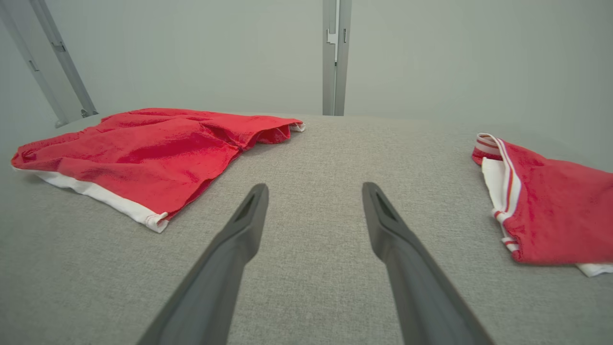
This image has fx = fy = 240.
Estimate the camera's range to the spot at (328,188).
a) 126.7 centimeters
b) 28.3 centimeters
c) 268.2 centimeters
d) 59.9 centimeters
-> b)
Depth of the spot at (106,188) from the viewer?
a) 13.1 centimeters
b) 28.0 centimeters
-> b)
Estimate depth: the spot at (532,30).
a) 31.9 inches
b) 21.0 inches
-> b)
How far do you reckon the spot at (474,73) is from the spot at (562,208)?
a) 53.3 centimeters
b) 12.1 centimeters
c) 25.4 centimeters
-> a)
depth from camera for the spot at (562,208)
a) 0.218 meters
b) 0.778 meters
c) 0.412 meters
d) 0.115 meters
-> a)
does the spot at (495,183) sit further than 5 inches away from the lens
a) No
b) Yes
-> b)
